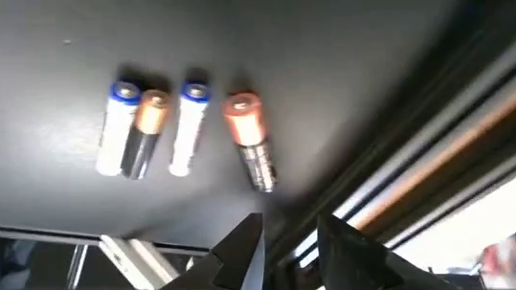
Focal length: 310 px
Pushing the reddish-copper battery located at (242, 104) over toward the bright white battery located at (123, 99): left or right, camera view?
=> left
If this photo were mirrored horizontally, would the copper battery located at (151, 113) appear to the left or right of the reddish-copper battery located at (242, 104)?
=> right
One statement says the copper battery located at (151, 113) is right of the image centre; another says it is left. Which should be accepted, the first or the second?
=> the second
